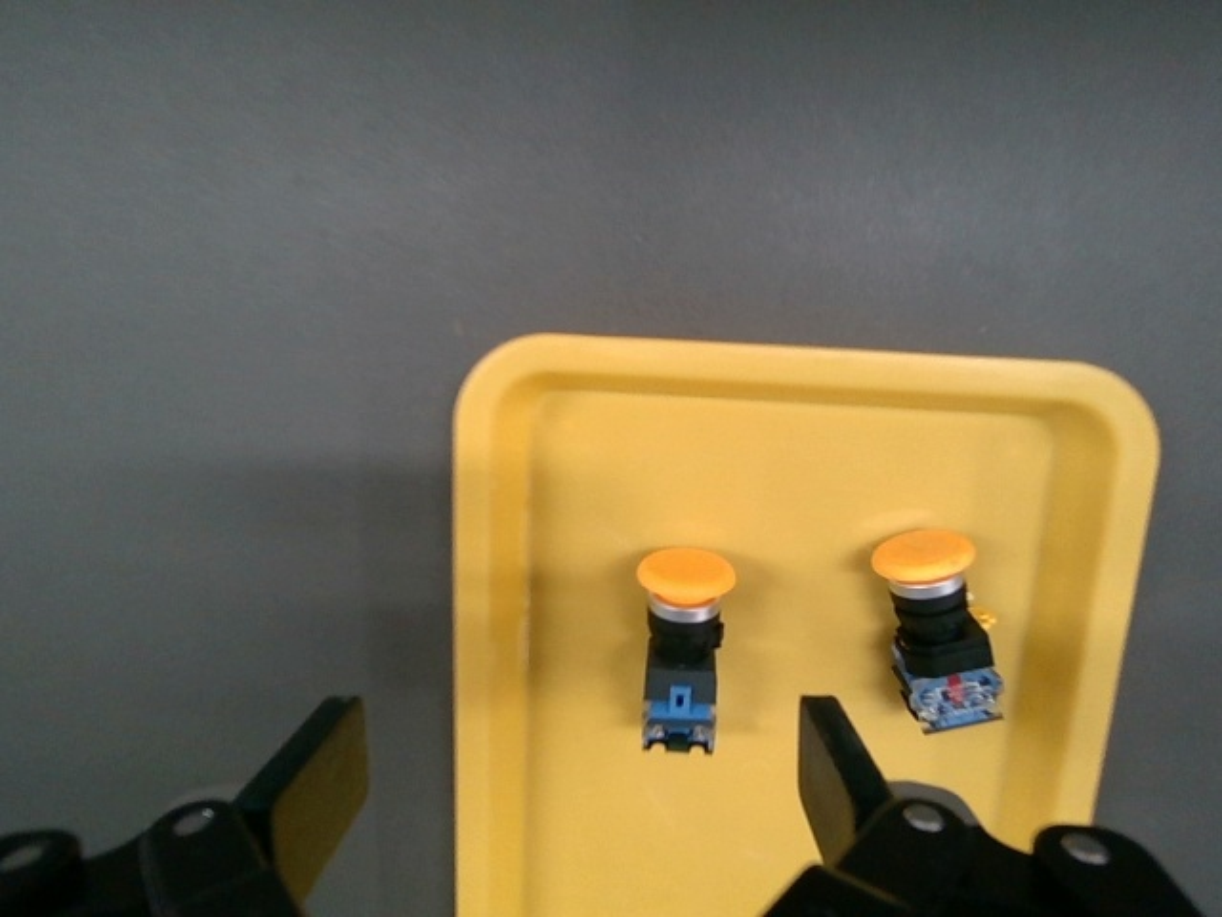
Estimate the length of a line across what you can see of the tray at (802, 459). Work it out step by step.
Real size ≈ 26.9 cm
Opposite edges: (453, 625), (1129, 625)
Size in the image = 1129 - 453 = 676 px
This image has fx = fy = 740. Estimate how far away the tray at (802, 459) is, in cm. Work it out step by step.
Distance from the camera = focal length × real size / size in the image = 740 × 26.9 / 676 = 29.4 cm
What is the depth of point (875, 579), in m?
0.32
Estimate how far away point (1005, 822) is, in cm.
33.0
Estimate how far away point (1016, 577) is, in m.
0.31
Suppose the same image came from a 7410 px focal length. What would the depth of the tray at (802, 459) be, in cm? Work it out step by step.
Distance from the camera = focal length × real size / size in the image = 7410 × 26.9 / 676 = 294.9 cm
